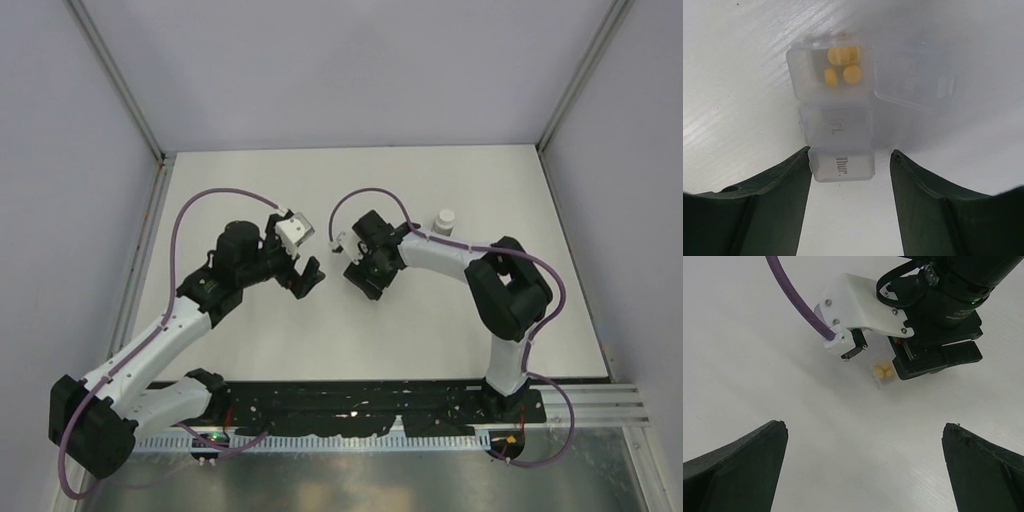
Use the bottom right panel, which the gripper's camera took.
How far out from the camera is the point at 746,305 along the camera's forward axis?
0.40 meters

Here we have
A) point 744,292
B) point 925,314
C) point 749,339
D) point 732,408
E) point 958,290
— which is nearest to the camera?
point 958,290

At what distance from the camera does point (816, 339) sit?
374 millimetres

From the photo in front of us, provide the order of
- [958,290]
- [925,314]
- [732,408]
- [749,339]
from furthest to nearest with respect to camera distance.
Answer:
[749,339], [732,408], [925,314], [958,290]

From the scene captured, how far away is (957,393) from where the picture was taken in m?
0.34

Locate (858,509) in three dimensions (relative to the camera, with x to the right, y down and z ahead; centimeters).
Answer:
(0.6, 14.6, 30.3)

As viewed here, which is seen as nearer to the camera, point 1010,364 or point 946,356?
point 946,356

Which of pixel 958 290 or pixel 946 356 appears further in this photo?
pixel 946 356

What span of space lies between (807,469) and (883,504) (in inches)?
3.94

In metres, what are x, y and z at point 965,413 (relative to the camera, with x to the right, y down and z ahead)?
(0.141, 0.036, 0.326)

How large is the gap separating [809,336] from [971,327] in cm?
21.1

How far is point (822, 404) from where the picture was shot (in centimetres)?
34.5

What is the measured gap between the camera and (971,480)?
0.10m

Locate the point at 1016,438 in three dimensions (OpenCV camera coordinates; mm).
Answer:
(201, 66, 312)

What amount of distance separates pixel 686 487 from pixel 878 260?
406 mm

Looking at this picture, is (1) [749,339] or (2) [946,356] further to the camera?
(1) [749,339]

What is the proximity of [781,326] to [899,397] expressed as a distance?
0.632 feet

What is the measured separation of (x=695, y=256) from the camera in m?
0.43

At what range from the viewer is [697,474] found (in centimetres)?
7.9

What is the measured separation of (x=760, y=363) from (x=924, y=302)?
0.776ft

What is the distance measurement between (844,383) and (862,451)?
0.297 ft

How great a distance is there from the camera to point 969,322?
0.26 m

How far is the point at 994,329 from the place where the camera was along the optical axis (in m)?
0.36
